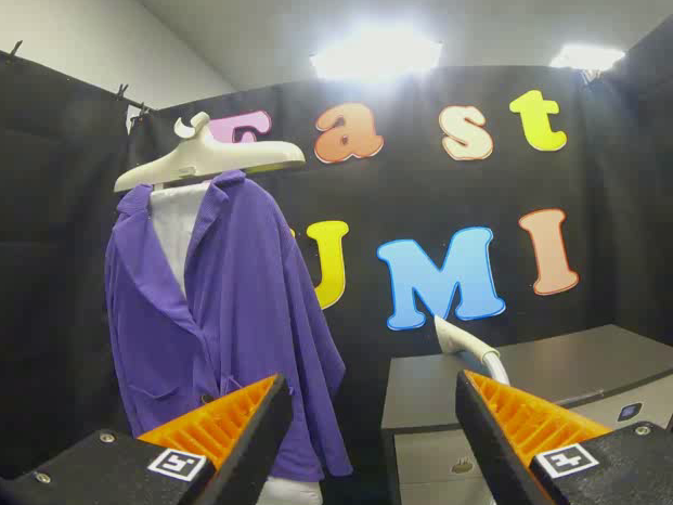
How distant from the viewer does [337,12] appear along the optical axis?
6.814 feet

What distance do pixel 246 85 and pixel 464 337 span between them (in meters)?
3.450

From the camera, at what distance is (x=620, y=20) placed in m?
1.598

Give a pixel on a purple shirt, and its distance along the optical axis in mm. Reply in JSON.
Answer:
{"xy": [225, 311], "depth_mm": 491}

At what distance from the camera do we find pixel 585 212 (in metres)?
0.946

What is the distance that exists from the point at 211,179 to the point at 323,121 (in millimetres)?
681

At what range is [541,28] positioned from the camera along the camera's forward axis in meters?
2.051

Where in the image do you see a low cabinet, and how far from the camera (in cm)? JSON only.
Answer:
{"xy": [571, 370], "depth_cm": 45.7}

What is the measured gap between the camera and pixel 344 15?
2.126 metres

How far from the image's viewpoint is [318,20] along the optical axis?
2168 mm

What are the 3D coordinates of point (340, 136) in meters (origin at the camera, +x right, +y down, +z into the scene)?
(0.009, -0.432, 1.096)

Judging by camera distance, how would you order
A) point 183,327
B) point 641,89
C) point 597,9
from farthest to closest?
point 597,9 → point 641,89 → point 183,327

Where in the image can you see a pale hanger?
(206, 159)

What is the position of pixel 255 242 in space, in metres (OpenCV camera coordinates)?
(-0.119, -0.016, 0.511)

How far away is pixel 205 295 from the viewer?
50.1 centimetres

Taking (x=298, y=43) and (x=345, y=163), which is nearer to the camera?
(x=345, y=163)

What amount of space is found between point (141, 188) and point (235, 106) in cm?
75.3

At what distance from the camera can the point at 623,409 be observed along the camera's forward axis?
0.342m

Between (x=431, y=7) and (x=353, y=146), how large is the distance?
2.037 meters

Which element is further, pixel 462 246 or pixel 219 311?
pixel 462 246
